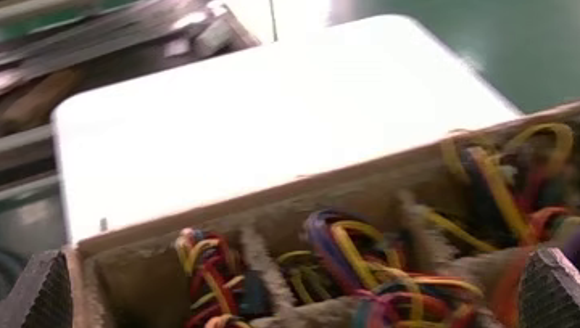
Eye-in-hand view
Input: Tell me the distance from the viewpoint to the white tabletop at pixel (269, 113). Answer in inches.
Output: roughly 38.5in
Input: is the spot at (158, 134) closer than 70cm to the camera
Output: no
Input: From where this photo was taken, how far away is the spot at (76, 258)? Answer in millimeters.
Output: roughly 378mm
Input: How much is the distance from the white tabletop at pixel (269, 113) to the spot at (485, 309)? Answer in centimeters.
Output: roughly 64.5cm
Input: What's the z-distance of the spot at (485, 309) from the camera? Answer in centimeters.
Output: roughly 36.2cm
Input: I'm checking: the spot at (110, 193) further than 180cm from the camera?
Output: no
